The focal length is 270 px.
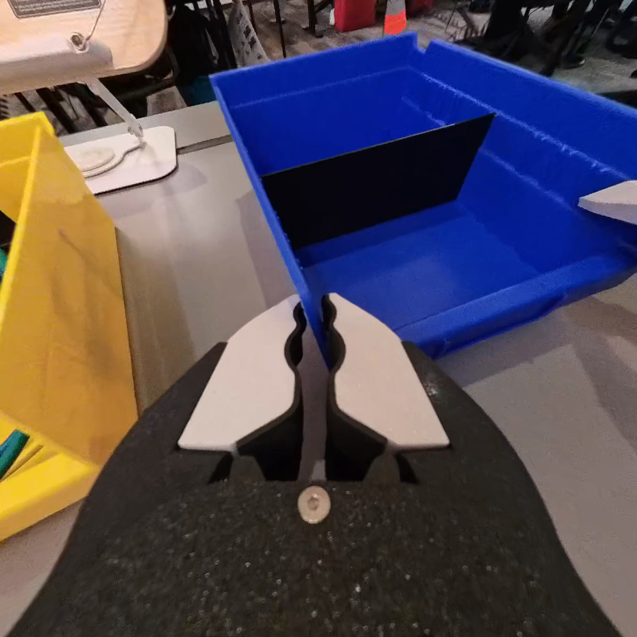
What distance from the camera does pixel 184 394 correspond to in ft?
0.246

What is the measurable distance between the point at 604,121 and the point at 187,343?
30.9cm

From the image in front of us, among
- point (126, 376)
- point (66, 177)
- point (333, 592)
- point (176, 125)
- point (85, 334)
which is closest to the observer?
point (333, 592)

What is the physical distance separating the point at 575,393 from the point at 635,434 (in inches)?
1.23

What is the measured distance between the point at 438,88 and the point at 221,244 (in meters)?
0.257

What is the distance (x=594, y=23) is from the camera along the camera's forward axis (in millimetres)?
2177

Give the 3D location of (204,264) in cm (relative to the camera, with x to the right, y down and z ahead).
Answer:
(-10.9, -5.2, 25.7)

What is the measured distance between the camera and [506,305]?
0.460 ft

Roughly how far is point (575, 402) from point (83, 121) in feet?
10.018

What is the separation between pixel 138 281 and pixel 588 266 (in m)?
0.338

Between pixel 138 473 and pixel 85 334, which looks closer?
pixel 138 473

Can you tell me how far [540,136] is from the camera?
189mm

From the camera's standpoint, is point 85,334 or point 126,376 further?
point 126,376

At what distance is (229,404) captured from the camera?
72 mm

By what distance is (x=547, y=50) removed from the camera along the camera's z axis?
2.074m

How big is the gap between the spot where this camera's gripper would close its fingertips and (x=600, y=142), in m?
0.200

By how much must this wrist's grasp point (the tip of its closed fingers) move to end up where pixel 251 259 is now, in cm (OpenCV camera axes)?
(-6.3, -4.6, 11.3)

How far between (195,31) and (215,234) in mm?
2276

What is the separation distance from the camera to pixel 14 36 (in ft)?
0.756

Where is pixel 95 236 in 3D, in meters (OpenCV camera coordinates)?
(-0.191, -0.071, 0.229)

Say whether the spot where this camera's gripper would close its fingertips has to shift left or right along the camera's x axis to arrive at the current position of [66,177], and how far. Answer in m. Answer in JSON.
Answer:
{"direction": "left", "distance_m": 0.202}

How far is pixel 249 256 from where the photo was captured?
258 millimetres

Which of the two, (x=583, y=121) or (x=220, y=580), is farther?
(x=583, y=121)

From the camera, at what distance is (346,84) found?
0.911ft

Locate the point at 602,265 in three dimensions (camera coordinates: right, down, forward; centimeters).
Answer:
(16.2, -3.0, 15.2)

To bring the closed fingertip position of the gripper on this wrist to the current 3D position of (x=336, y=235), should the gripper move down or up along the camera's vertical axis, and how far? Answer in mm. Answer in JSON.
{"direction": "up", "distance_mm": 69}

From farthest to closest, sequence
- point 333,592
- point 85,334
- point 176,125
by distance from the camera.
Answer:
point 176,125 > point 85,334 > point 333,592
